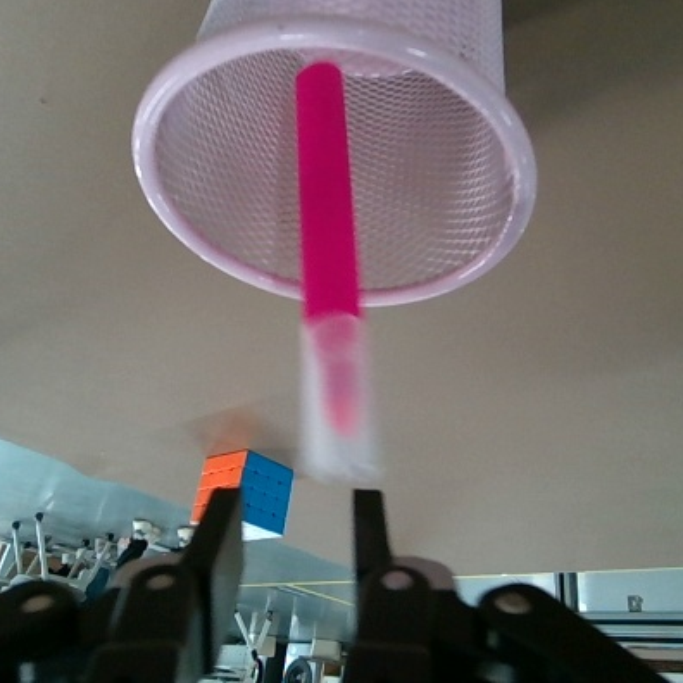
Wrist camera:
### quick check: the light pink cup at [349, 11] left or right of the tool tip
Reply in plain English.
Aligning the TCP with the light pink cup at [349, 11] requires a shift to the right.

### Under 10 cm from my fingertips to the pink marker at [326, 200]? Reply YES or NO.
YES

